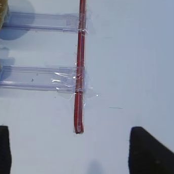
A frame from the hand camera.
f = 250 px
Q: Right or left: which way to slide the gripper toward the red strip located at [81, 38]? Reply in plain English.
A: To grasp the red strip located at [81, 38], the jaws have to slide right.
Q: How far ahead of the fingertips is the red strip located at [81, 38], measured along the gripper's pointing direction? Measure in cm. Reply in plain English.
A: Looking down the gripper's axis, the fingertips are behind the red strip located at [81, 38] by 28.7 cm.
